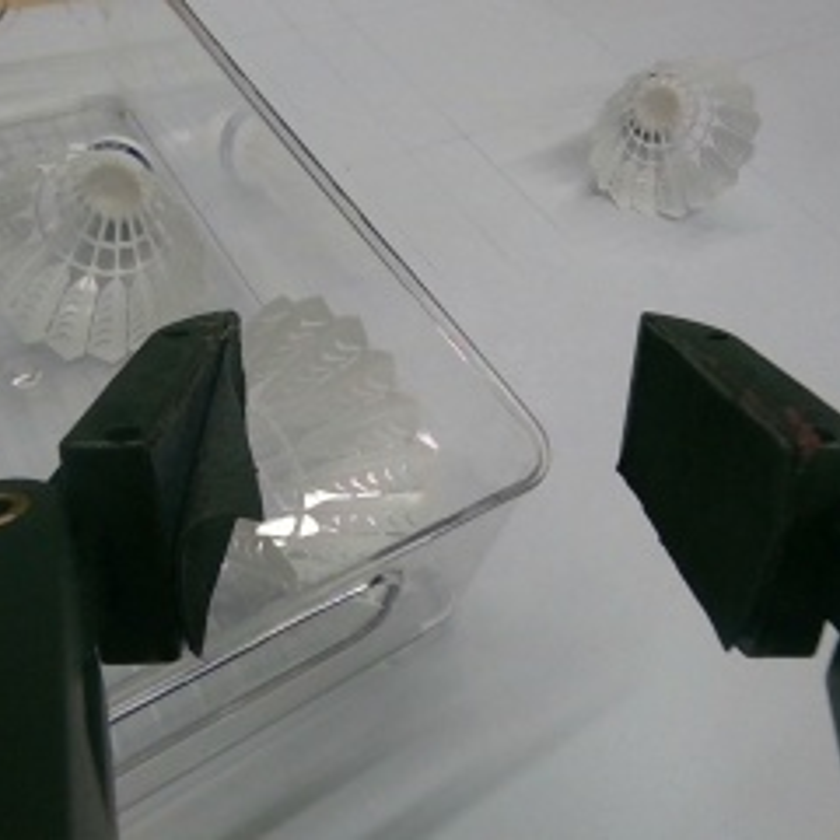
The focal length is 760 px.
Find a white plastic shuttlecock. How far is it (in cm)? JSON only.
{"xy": [680, 120], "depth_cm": 30.8}
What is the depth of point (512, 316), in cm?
27.4
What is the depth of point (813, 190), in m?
0.353
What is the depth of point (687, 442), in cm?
9.5
